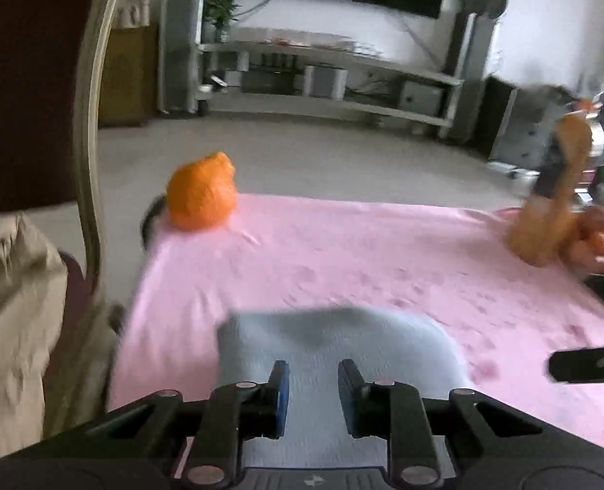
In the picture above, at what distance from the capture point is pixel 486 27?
1.849 meters

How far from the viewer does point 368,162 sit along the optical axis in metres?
1.838

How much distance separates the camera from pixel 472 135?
2.292 metres

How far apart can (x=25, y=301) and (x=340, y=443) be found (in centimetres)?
29.0

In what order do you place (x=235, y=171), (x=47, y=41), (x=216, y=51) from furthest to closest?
(x=216, y=51)
(x=235, y=171)
(x=47, y=41)

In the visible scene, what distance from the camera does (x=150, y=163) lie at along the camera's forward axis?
157.8 cm

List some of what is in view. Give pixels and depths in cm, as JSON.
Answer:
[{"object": "grey-blue knit garment", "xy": [337, 334], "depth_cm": 26.4}, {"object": "orange fruit", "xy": [201, 192], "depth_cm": 43.8}, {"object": "chair", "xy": [89, 133], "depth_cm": 33.5}, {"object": "pink cloth", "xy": [361, 241], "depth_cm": 50.6}, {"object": "orange bottle", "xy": [552, 202], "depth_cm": 46.5}]

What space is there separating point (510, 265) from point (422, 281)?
0.187 meters

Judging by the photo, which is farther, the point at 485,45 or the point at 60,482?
the point at 485,45

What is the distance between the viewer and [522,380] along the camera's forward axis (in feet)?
1.071

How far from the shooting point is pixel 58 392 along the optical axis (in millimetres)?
238

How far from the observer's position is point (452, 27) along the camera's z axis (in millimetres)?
2004

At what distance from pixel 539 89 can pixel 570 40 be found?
57.2cm

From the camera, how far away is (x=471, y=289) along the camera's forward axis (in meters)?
0.447

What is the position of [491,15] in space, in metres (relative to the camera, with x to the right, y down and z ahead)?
(1.236, -1.592, 1.860)

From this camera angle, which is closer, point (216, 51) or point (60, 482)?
point (60, 482)

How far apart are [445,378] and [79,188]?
1.331ft

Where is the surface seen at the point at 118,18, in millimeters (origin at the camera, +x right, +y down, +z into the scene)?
(-1078, -1359, 1642)
